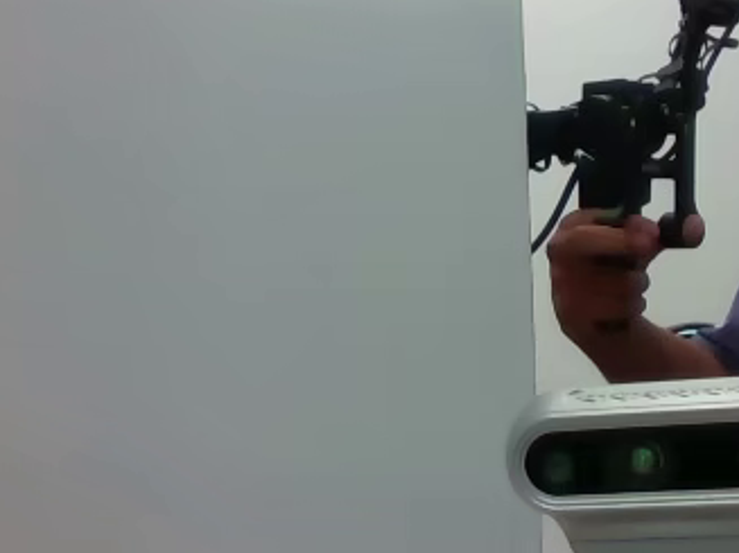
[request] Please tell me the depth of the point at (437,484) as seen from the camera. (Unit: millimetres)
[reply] Roughly 784 mm.
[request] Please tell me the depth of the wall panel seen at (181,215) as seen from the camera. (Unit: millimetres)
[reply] Roughly 811 mm.
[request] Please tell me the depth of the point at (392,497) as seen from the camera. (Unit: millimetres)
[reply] Roughly 782 mm.
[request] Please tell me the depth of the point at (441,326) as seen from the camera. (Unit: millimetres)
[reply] Roughly 802 mm.
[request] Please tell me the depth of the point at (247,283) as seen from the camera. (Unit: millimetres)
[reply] Roughly 804 mm.
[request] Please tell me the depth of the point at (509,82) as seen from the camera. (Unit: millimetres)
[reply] Roughly 834 mm.
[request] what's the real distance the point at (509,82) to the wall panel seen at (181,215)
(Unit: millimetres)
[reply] 214 mm or so.
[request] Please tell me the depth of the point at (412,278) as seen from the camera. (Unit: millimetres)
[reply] It's about 807 mm away.
